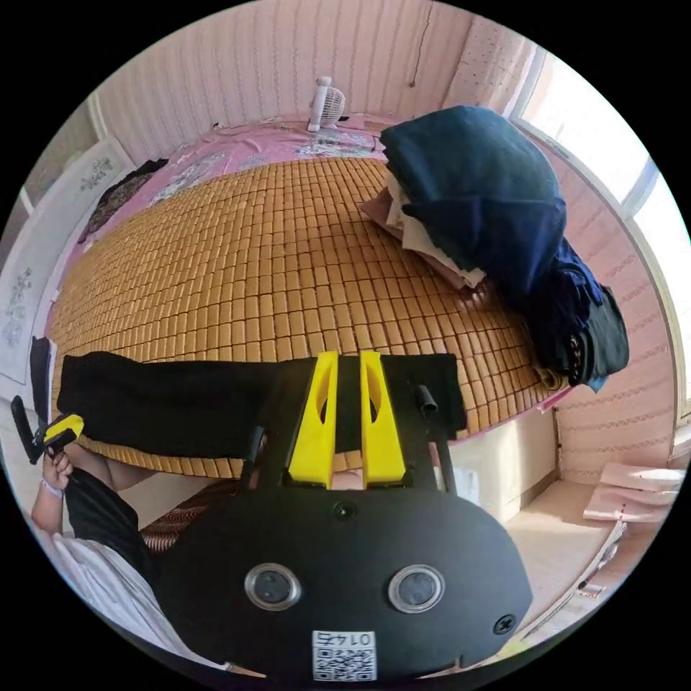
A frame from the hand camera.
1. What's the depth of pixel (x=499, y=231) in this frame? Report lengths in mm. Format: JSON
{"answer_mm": 199}
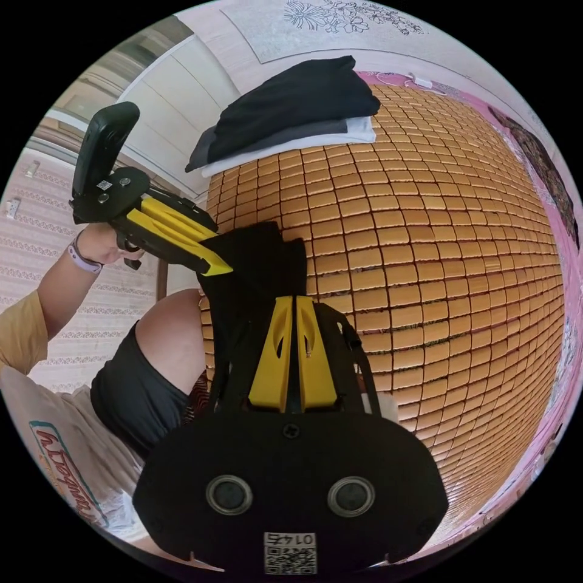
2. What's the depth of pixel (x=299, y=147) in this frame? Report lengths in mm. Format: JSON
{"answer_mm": 168}
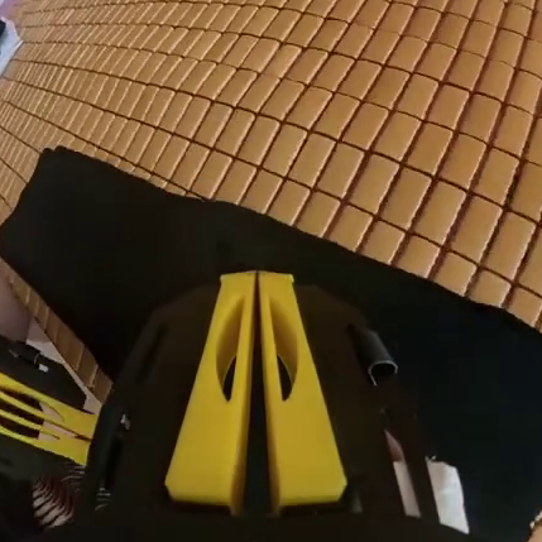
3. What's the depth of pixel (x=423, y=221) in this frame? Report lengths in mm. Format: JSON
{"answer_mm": 202}
